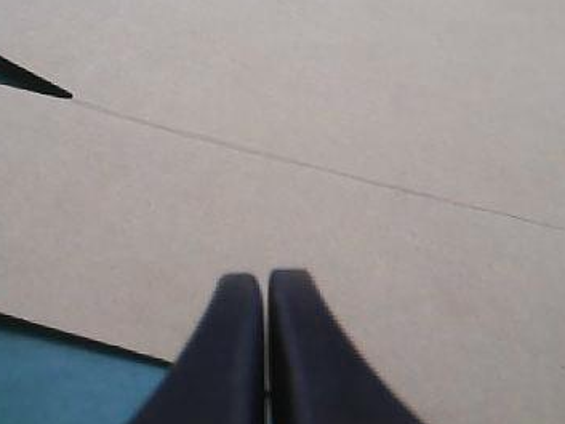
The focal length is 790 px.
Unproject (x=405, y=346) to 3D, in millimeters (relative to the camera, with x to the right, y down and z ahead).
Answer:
(45, 49, 300)

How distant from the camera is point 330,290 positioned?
1.013 feet

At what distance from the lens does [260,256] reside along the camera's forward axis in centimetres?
31.4

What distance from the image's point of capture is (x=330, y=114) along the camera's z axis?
36.5cm

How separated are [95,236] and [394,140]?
0.462 feet

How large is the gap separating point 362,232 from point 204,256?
6.6 cm

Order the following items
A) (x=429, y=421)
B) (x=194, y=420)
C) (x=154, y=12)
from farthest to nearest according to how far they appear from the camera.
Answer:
(x=154, y=12)
(x=429, y=421)
(x=194, y=420)

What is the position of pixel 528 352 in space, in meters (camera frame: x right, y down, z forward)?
(0.091, 0.051, 0.305)

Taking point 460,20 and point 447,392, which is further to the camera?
point 460,20

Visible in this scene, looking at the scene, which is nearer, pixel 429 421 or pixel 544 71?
pixel 429 421

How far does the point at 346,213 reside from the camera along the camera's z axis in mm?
332

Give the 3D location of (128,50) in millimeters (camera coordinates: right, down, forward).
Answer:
(-74, -78, 374)

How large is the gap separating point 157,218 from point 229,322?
222mm

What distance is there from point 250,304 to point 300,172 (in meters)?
0.239

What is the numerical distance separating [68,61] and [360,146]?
142 mm

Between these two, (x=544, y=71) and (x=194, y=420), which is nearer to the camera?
(x=194, y=420)

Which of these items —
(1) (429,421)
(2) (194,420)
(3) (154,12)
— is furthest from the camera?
(3) (154,12)

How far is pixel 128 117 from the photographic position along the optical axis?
348 mm

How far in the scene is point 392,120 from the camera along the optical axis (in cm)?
36.8

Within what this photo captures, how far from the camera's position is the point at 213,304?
0.347 ft

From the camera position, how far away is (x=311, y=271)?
31.3 cm

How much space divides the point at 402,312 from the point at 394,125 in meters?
0.098

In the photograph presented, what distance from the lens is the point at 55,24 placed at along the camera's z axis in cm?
37.9
